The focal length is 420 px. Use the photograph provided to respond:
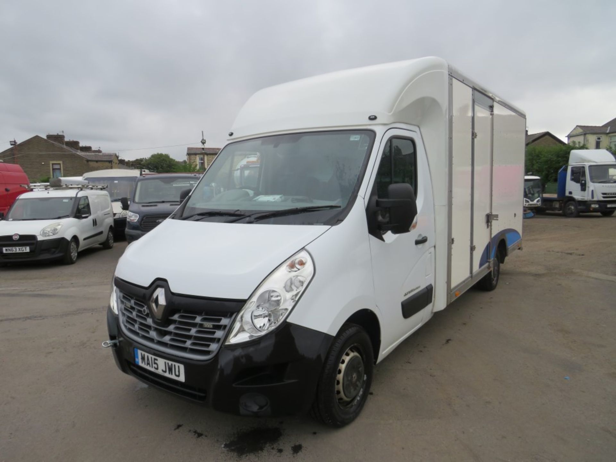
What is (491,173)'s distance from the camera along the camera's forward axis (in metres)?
5.44

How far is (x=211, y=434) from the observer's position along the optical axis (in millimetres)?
2904

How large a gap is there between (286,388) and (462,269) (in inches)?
117

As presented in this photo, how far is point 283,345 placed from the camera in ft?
7.84

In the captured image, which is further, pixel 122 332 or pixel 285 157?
pixel 285 157

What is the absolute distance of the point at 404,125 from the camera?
3.57 m

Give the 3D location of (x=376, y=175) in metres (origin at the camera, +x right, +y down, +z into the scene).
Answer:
(0.52, -0.42, 3.17)

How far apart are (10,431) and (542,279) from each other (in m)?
7.81

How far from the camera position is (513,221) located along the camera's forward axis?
6820 mm

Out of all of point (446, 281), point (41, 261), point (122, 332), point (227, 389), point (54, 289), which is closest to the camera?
point (227, 389)

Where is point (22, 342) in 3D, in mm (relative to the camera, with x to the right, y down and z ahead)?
(-3253, 1273, 4742)

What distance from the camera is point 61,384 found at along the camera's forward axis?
3.73 m

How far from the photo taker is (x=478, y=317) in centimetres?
546

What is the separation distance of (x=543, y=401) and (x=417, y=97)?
274 cm

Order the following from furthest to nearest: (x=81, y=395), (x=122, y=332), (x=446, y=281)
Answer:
(x=446, y=281), (x=81, y=395), (x=122, y=332)

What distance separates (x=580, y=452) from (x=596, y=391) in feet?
3.44

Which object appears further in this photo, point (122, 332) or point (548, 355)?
point (548, 355)

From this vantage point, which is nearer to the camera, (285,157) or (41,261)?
(285,157)

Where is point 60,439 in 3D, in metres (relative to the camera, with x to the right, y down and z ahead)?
(-1.72, 1.45, 2.90)

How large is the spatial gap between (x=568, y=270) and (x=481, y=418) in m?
6.37

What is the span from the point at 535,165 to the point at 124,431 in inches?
1393

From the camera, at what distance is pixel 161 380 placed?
270 centimetres

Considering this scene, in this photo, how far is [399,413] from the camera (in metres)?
3.18
